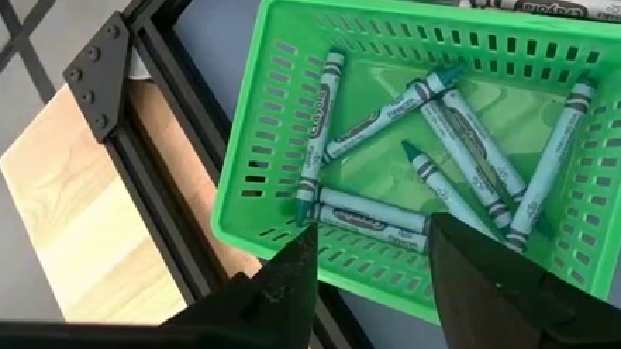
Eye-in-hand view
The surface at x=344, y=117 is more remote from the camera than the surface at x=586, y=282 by 8.8 cm.
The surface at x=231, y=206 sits 21.0 cm from the camera.
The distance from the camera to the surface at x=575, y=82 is 18.6 cm.
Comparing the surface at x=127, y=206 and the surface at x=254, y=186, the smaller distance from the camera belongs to the surface at x=254, y=186.
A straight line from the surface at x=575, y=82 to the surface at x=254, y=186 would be 14.8 cm long.
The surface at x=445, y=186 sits 21.3 cm from the camera.
